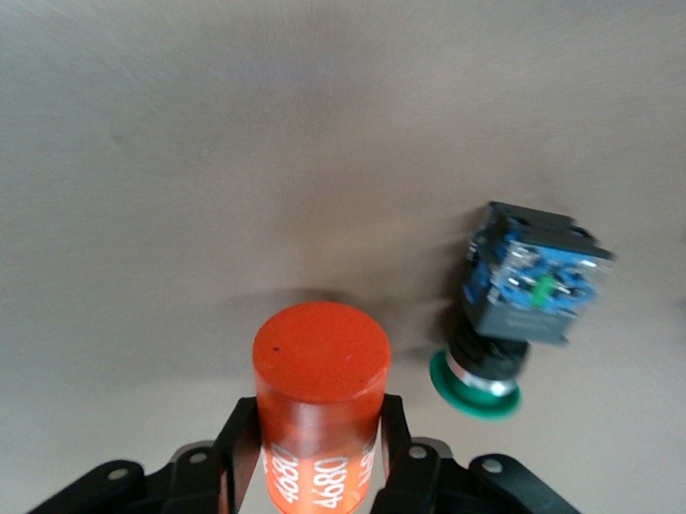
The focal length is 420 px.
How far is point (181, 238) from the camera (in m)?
0.153
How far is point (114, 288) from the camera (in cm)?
16.5
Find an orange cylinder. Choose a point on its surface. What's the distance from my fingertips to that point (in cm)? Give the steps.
Where the fingertips would meet: at (320, 418), depth ≈ 16.4 cm
Orange cylinder: at (319, 352), depth ≈ 13.1 cm
Ahead = object depth - fingertip depth = 13.1 - 16.4 = -3.3 cm
Right of the fingertips ≈ 0.2 cm
Down from the fingertips ≈ -3.4 cm
Distance = √(ahead² + right² + down²) = √((-3.3)² + 0.2² + (-3.4)²) = 4.7 cm
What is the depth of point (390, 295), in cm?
16.9
